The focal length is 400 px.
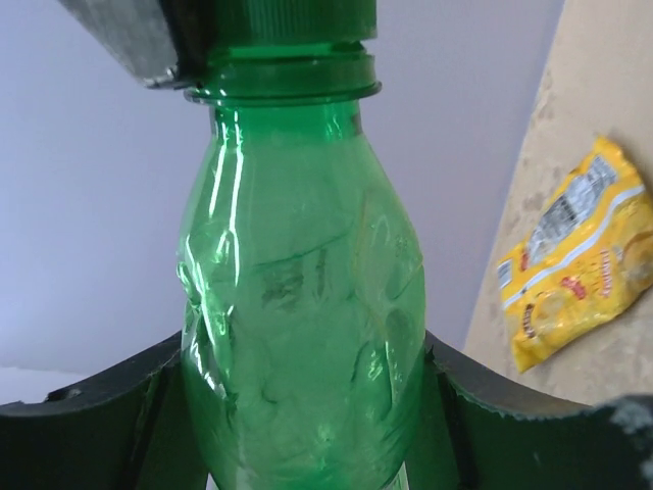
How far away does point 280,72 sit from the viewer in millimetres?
64

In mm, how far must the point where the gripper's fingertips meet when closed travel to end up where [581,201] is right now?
395

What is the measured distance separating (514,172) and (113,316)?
71.0 centimetres

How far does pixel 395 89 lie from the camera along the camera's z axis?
1.859ft

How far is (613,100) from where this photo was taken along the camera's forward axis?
1.358 feet

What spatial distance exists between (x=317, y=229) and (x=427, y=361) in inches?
1.82

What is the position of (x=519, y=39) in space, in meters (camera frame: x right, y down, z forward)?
(0.258, -0.288, 0.543)

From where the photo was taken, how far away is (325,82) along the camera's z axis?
0.065 meters

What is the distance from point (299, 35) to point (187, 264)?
0.045 m

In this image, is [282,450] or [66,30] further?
[66,30]

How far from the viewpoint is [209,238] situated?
0.232 ft

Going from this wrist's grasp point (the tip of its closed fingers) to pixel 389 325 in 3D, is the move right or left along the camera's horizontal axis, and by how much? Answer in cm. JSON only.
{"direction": "right", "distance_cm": 1.9}

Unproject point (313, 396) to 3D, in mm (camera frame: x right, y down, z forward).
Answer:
(-3, 26, 69)

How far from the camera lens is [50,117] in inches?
22.65

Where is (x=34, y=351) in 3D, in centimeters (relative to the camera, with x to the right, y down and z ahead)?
(-55.1, 19.1, 72.4)

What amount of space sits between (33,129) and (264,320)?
0.697m

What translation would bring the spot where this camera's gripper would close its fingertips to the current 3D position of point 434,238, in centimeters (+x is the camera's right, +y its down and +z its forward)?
(17.2, -4.0, 49.7)

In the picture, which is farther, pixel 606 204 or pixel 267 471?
pixel 606 204

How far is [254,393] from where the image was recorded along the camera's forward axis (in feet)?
0.226

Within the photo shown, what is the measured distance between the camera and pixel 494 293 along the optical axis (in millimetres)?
622

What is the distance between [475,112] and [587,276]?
0.291m

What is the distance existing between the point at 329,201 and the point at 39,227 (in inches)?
29.18

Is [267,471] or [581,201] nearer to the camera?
[267,471]

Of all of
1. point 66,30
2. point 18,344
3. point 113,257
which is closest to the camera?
point 66,30

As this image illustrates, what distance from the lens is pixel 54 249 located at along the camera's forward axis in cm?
65.1

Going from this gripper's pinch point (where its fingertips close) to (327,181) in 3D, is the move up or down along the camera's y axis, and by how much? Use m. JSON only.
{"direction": "up", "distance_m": 0.036}

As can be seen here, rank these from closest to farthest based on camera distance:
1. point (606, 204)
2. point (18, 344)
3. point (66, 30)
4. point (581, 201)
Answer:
1. point (606, 204)
2. point (581, 201)
3. point (66, 30)
4. point (18, 344)
